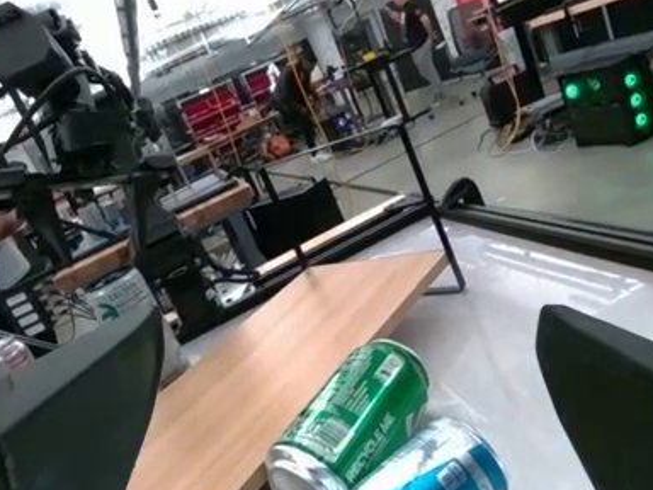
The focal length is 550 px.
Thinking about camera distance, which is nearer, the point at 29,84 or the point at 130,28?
the point at 29,84

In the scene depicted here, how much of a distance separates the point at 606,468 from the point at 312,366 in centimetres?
36.7

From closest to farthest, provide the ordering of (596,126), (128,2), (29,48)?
(29,48) < (596,126) < (128,2)

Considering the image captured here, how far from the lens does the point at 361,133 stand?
4.493 metres

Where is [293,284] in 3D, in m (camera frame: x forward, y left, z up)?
(0.652, 0.040, -0.047)

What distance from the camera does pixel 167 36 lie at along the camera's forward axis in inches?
180.04

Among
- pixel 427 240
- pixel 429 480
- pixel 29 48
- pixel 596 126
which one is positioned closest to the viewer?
pixel 429 480

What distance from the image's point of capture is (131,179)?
22.39 inches

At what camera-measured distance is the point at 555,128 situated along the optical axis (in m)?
3.796

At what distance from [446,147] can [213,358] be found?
4.188m

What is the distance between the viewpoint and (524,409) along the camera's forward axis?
1.236ft

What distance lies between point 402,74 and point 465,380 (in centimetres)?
471.1

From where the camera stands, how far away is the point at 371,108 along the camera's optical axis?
4839mm

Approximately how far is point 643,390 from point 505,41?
4361 mm

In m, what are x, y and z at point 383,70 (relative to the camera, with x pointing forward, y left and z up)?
(4.693, -0.481, 1.486)

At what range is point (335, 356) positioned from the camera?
1.485 ft

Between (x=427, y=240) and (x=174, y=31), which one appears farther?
(x=174, y=31)

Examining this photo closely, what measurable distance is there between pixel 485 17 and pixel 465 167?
1195mm

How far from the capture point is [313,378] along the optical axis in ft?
1.417

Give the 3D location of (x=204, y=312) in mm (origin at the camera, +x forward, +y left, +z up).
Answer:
(773, 172, -95)

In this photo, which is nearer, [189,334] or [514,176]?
[189,334]

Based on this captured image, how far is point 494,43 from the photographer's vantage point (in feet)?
13.201

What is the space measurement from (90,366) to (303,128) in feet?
15.775
